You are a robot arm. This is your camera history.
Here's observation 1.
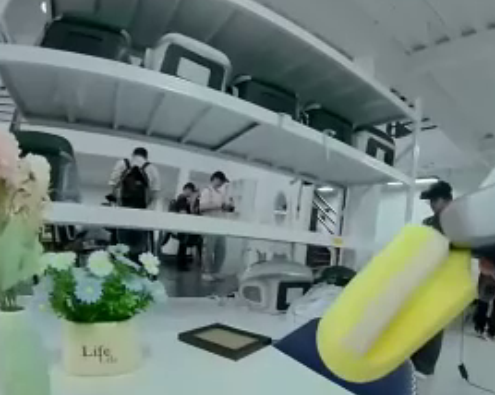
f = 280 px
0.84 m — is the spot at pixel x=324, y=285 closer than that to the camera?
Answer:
Nope.
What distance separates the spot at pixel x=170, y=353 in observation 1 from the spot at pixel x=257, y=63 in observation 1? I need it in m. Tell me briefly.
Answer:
Estimated: 1.36 m.
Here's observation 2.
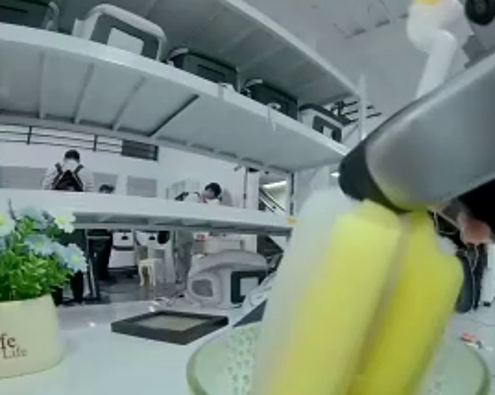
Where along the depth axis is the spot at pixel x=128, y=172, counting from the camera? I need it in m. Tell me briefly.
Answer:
It's 6.22 m away.
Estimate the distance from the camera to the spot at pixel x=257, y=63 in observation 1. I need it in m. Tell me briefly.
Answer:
Around 1.44 m.
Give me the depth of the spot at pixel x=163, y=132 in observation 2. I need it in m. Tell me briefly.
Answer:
1.41 m or so.
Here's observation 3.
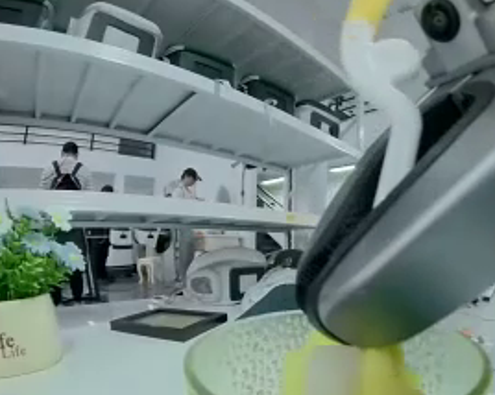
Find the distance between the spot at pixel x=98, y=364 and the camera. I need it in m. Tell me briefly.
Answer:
I'd say 0.28 m.
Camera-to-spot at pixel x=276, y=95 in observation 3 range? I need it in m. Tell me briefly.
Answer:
Roughly 1.34 m.
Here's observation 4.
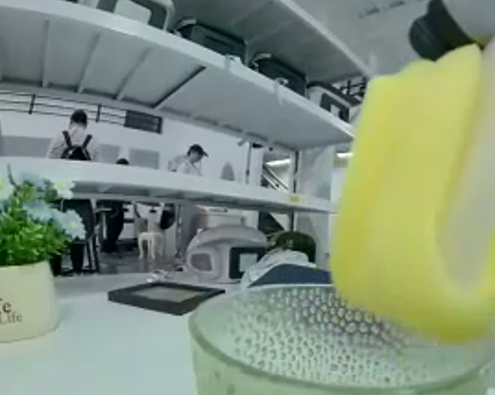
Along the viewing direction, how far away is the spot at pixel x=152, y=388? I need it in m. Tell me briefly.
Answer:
0.18 m.
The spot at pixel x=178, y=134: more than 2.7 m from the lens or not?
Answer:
Yep.
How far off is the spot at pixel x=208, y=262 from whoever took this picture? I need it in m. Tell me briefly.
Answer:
It's roughly 1.20 m from the lens.
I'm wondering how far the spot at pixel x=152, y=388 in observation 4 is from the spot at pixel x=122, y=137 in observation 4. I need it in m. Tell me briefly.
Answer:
Roughly 6.55 m in a straight line.
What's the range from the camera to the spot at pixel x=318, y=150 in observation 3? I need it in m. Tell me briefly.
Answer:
Roughly 1.55 m.
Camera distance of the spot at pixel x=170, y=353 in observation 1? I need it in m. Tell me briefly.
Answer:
Somewhere near 0.46 m.
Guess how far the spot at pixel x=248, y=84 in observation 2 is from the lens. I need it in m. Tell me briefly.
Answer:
I'd estimate 1.31 m.
